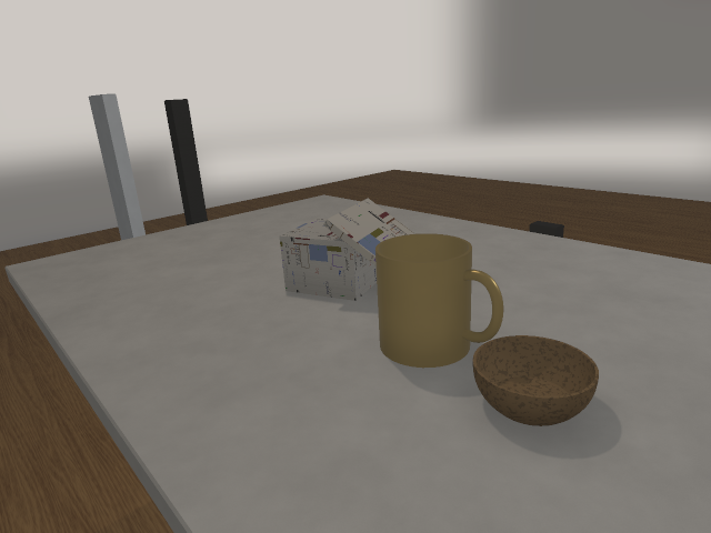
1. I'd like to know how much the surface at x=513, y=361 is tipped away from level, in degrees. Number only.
63
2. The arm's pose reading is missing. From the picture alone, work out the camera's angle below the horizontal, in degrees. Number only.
20
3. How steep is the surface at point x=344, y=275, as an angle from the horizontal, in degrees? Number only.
90
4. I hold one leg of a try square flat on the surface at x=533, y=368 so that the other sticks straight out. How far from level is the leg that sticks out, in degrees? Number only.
35
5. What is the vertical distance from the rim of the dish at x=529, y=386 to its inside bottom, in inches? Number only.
1.3
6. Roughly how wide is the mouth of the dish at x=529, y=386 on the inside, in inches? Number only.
3.5
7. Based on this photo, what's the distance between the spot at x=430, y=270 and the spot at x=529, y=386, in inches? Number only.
5.1
